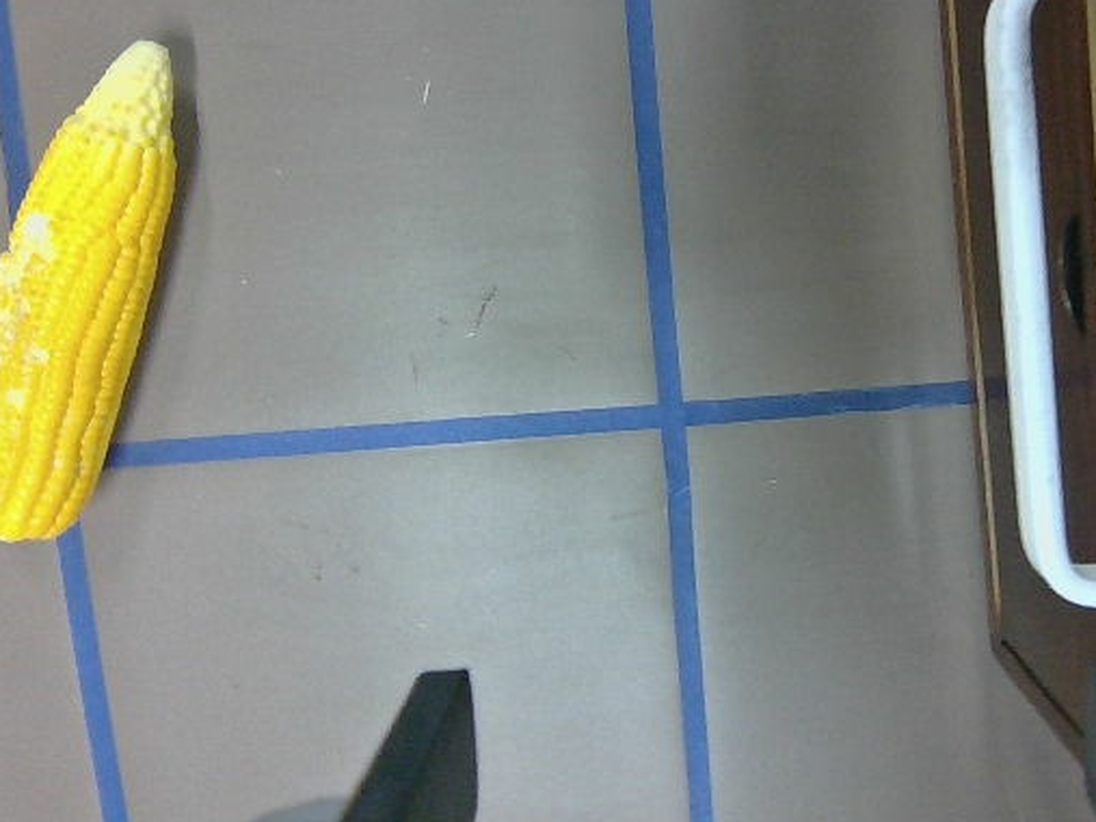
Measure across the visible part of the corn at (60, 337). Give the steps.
Real size ≈ 17.9 cm
Edge pixels: (13, 539), (128, 49)
Size in the image = √((128 - 13)² + (539 - 49)²) = 503 px
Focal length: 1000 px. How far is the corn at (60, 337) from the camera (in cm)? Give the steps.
Distance from the camera = focal length · real size / size in the image = 1000 · 17.9 / 503 = 35.6 cm
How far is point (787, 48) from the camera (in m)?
0.39
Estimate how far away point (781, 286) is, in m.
0.40
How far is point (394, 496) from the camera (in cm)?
40.4
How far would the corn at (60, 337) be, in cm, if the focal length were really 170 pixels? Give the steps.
Distance from the camera = focal length · real size / size in the image = 170 · 17.9 / 503 = 6.0 cm
